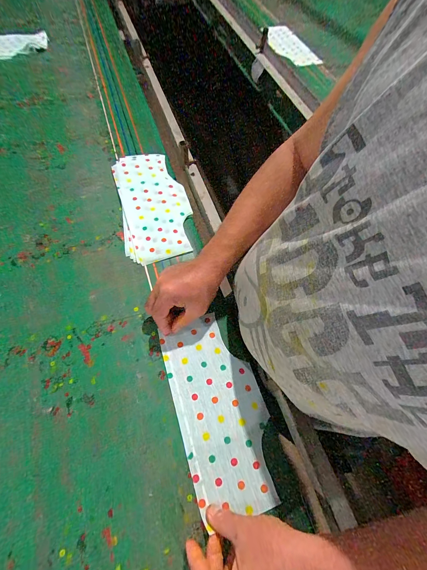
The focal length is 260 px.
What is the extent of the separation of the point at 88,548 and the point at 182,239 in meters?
0.477

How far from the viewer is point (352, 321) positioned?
9.05 inches

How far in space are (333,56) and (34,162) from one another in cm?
107.9

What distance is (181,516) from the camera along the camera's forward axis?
34.3 centimetres

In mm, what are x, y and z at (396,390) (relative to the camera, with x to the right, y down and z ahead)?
(147, 85, 210)

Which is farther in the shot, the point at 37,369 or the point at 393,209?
the point at 37,369

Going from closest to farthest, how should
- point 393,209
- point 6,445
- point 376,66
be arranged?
1. point 393,209
2. point 376,66
3. point 6,445

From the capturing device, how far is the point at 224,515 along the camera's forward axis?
31.8 centimetres

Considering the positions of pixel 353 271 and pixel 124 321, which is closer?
pixel 353 271

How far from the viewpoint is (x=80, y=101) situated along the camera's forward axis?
61.0 centimetres

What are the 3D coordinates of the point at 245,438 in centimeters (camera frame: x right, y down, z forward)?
(4.7, 22.6, 38.3)

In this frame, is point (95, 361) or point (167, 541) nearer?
point (167, 541)

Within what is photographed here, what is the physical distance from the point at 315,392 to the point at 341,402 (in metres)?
0.027

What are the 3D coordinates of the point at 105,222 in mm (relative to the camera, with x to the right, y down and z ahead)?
(-227, -131, 548)

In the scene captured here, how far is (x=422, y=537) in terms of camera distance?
256 millimetres

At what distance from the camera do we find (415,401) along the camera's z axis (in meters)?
0.200

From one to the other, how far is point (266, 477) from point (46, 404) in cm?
33.7

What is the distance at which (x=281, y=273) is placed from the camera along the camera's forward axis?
309mm

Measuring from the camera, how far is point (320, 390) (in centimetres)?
28.8

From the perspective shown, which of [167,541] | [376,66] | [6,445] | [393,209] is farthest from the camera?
[6,445]

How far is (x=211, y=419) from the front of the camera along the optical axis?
39.1 cm

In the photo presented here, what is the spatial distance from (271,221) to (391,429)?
30.4 cm

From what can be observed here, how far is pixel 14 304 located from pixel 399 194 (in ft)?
1.908
